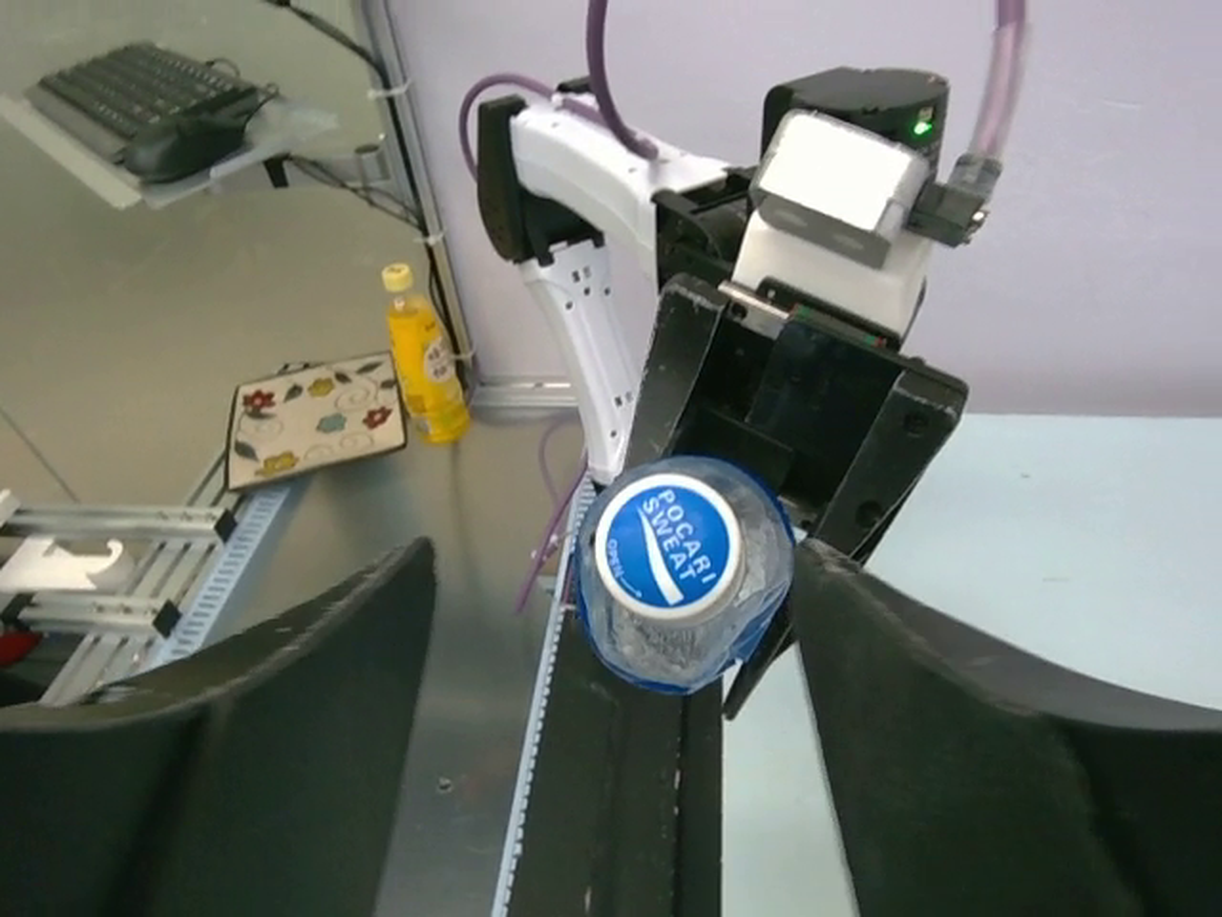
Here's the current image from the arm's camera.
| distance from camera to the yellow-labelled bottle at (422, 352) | 32 inches. |
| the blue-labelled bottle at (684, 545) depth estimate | 7 inches. |
